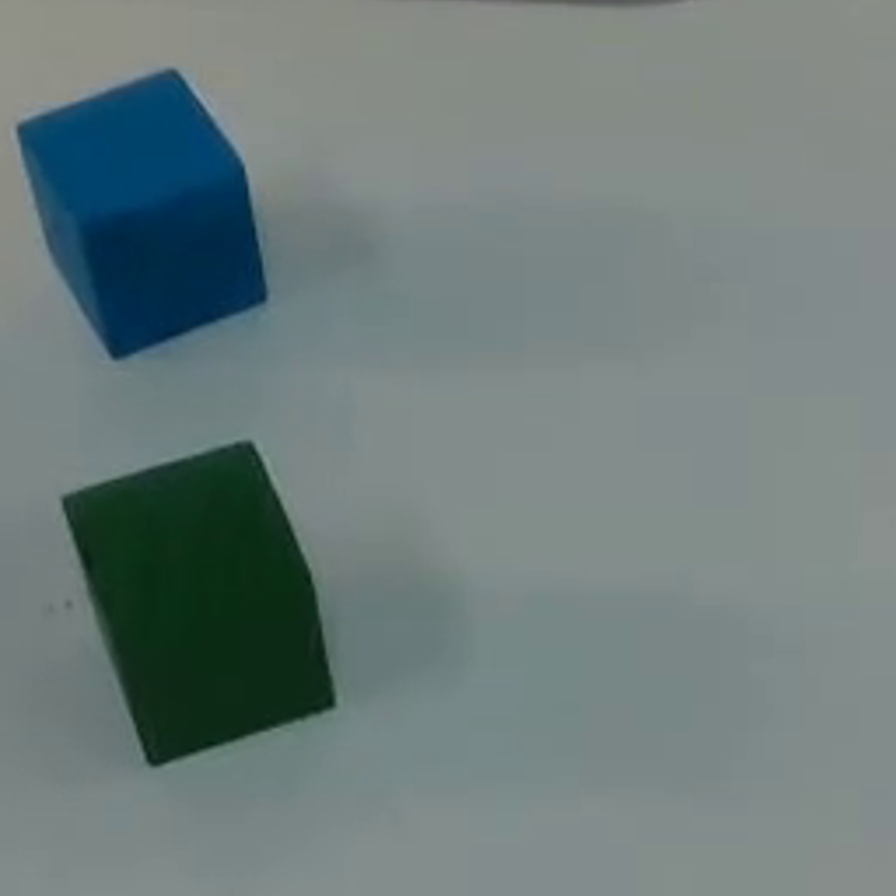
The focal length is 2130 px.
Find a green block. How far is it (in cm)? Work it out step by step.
Pixel: (197, 579)
Edge pixels: (160, 468), (249, 733)
Apparent size = sqrt((249 - 160)**2 + (733 - 468)**2) = 280 px
Physical size ~ 6.7 cm
Depth = focal length * physical size / apparent size = 2130 * 6.7 / 280 = 51.0 cm
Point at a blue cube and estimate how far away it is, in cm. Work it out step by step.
Pixel: (138, 176)
Edge pixels: (102, 94), (192, 326)
Apparent size = sqrt((192 - 102)**2 + (326 - 94)**2) = 249 px
Physical size ~ 6.6 cm
Depth = focal length * physical size / apparent size = 2130 * 6.6 / 249 = 56.5 cm
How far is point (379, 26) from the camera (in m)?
0.68
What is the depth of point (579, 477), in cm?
56.3
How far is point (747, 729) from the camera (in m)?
0.51
